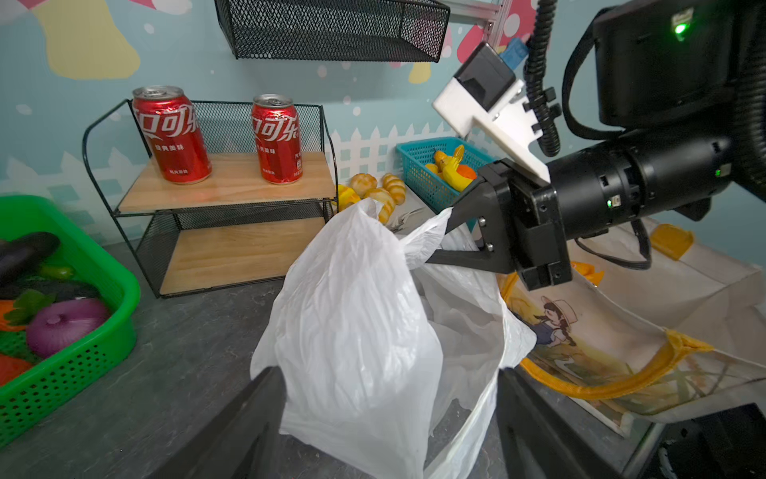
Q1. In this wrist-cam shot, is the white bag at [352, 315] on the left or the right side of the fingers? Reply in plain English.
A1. Should be left.

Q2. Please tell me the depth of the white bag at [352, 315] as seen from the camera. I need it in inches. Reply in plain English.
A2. Its depth is about 5.0 inches.

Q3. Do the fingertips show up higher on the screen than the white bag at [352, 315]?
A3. No.

